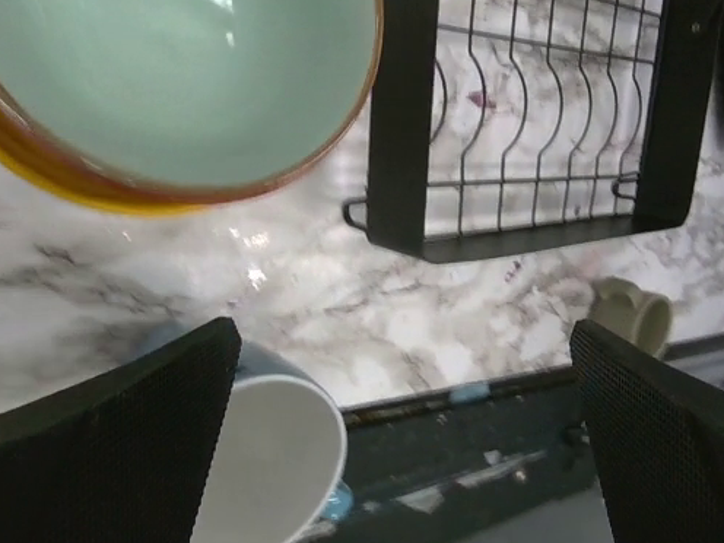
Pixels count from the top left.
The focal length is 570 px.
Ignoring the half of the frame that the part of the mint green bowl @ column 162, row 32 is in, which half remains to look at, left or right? Right.
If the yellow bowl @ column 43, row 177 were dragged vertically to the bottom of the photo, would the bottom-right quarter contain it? No.
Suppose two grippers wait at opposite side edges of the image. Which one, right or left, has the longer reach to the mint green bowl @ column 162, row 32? Right.
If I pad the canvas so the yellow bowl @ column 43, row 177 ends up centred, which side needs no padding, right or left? Right.
